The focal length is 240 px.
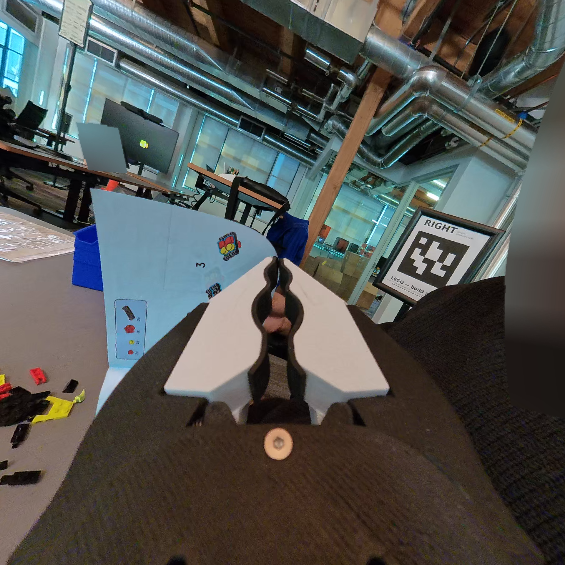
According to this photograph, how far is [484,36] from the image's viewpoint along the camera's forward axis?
84.71 inches

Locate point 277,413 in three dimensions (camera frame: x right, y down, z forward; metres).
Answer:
(-0.006, 0.171, 0.308)

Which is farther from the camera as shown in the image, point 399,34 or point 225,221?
point 399,34

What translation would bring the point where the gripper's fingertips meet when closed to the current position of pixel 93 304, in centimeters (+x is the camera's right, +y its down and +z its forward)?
(-33.7, 5.4, 26.9)

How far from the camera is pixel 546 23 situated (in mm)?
1451

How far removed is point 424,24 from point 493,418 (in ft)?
10.09

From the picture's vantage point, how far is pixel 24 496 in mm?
180

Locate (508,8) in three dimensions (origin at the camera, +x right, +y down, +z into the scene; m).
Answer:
(1.972, -2.385, 2.067)

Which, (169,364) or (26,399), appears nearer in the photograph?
(169,364)

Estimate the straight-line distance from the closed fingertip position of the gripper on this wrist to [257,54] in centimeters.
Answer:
548.2

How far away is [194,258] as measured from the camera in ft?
0.47

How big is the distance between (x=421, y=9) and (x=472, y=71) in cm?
77.8

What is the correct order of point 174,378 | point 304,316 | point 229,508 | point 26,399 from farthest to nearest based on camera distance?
point 26,399, point 304,316, point 174,378, point 229,508

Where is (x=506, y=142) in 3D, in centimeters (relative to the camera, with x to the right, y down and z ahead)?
(206.1, -128.4, 218.0)

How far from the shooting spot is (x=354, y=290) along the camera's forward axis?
409.5 centimetres

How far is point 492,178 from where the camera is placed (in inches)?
102.75

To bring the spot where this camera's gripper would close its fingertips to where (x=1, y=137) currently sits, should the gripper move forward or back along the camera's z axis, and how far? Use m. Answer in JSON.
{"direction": "forward", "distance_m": 1.563}

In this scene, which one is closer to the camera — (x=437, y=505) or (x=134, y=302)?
(x=437, y=505)

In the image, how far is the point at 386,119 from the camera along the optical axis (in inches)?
103.48

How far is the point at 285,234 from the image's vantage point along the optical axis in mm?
2442

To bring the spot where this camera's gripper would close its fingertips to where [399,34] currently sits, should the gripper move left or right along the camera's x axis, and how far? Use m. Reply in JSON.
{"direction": "right", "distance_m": 1.206}

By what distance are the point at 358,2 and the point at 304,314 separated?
119.95 inches

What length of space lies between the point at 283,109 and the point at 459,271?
4.85m

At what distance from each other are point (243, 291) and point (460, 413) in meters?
0.20

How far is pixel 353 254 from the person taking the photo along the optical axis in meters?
4.88

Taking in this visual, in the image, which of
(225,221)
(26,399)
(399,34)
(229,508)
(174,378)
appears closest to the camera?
(229,508)

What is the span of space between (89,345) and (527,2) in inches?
149.28
